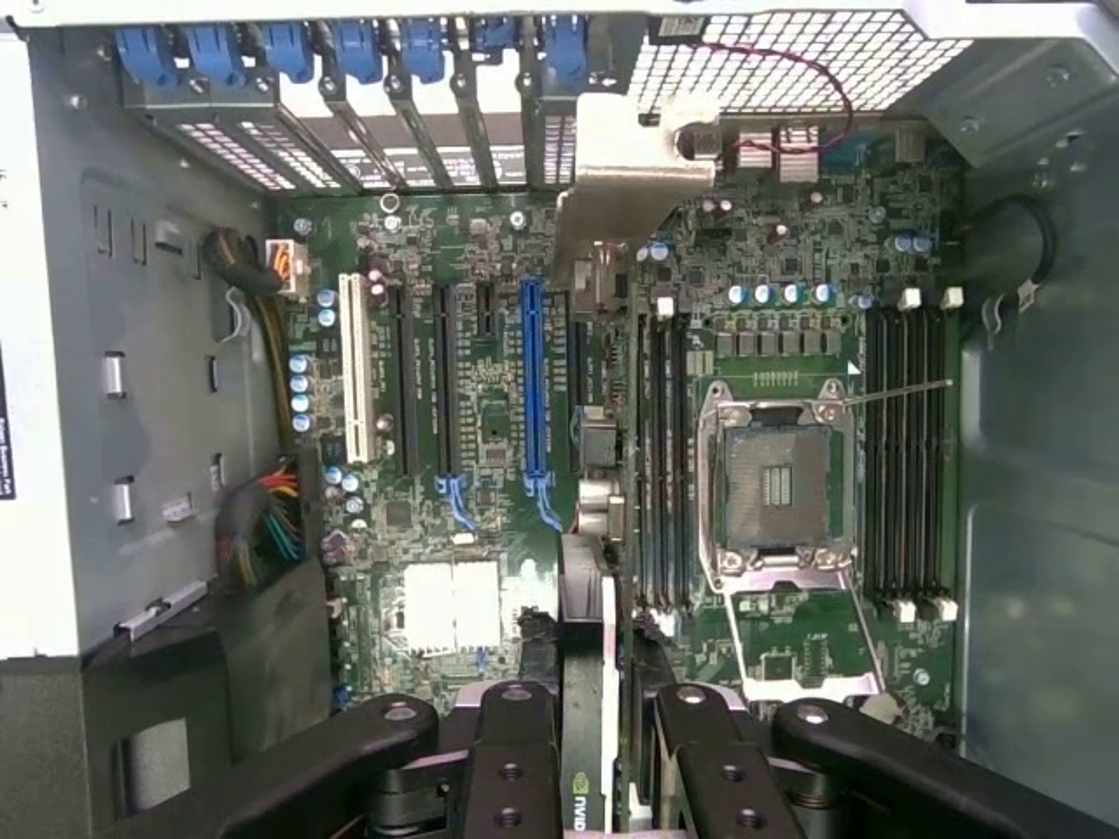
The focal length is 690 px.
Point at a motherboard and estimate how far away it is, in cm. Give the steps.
Pixel: (752, 392)
Edges: (302, 431), (954, 439)
Size in the image = √((954 - 302)² + (439 - 431)²) = 652 px
Actual size ≈ 31.3 cm
Depth = focal length × actual size / size in the image = 690 × 31.3 / 652 = 33.1 cm
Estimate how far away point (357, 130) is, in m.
0.240
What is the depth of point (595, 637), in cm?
13.4
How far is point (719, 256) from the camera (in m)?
0.324
